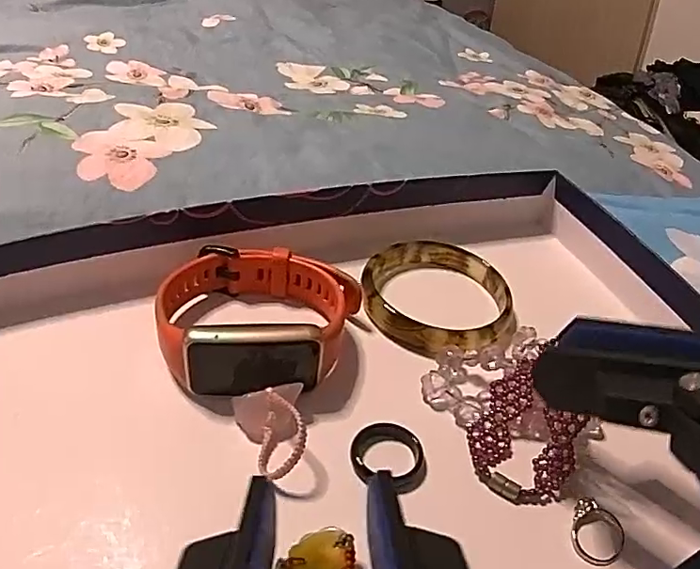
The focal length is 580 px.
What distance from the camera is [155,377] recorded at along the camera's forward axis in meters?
0.187

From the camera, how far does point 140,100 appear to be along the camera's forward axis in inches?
20.27

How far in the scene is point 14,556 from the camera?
128 millimetres

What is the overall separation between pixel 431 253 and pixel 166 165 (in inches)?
10.22

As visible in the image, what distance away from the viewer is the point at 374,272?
234 millimetres

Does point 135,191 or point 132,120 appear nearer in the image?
point 135,191

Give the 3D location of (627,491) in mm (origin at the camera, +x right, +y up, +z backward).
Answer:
(94, -67, -170)

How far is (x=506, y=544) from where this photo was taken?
5.99 inches

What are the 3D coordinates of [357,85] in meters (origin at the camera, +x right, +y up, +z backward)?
(0.012, 0.269, -0.749)

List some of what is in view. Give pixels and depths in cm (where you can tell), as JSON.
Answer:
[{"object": "pink charm", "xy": [280, 432], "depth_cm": 17.1}, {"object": "shallow white-lined tray", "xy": [12, 488], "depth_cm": 14.4}, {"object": "black ring", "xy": [389, 453]}, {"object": "orange smartwatch", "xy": [259, 339], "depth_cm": 17.2}, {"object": "brown bangle", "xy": [438, 295]}, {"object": "silver ring", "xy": [595, 538]}]

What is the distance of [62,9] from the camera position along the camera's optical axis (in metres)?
0.907

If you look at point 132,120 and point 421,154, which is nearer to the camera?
point 132,120

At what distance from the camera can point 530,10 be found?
2206 millimetres

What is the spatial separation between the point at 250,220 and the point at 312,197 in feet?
0.090

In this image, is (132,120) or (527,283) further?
(132,120)

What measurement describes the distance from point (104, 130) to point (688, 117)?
1.482 m

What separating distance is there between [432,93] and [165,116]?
0.384 metres

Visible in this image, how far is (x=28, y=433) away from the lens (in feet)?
0.528
